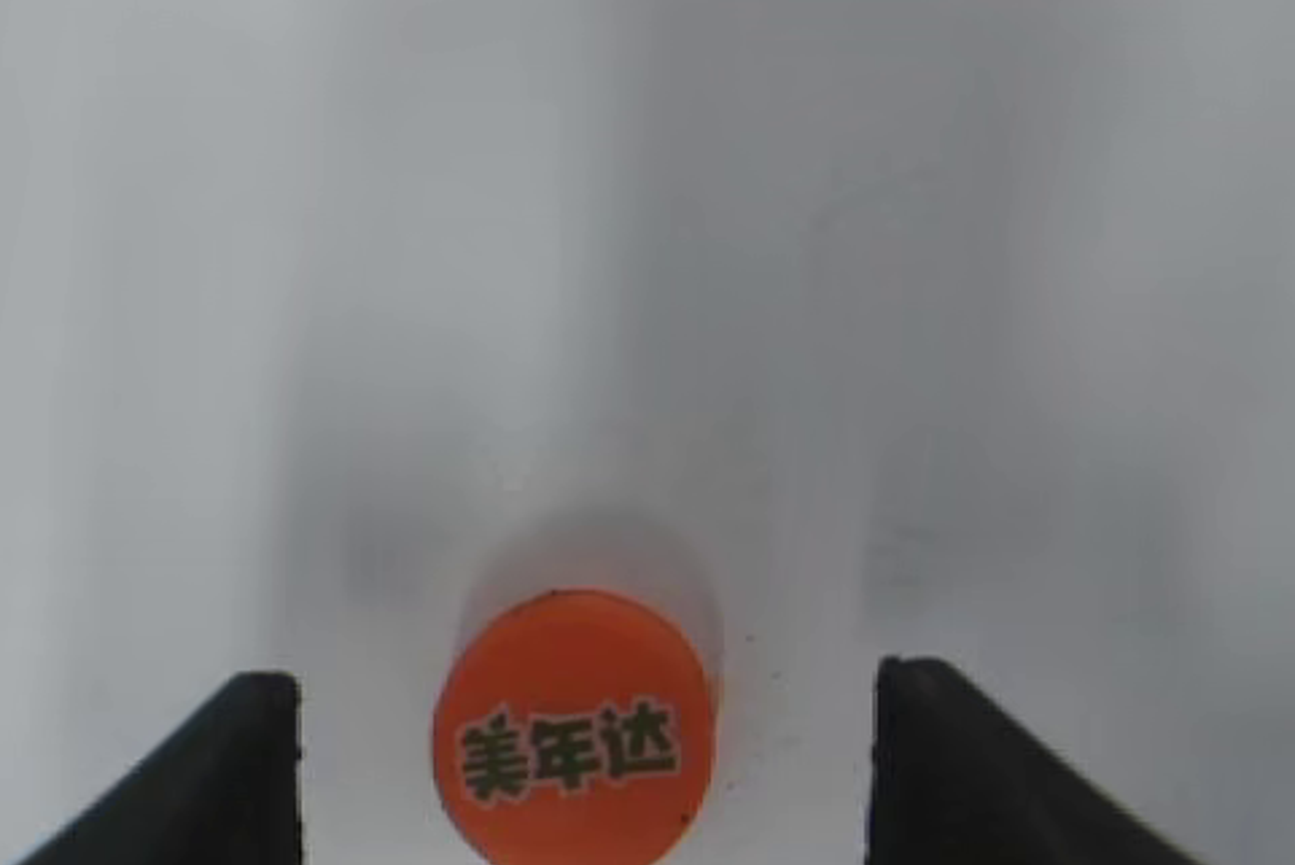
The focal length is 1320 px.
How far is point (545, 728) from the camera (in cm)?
13.9
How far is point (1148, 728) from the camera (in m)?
0.147
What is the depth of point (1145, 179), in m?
0.143
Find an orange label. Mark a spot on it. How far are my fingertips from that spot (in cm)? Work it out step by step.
Where the fingertips would meet: pixel (588, 769), depth ≈ 12.1 cm
Orange label: pixel (574, 723), depth ≈ 13.9 cm
Ahead = object depth - fingertip depth = 13.9 - 12.1 = 1.8 cm
Right of the fingertips ≈ -0.2 cm
Down from the fingertips ≈ -0.1 cm
Distance = sqrt(ahead^2 + right^2 + down^2) = sqrt(1.8^2 + (-0.2)^2 + (-0.1)^2) = 1.8 cm
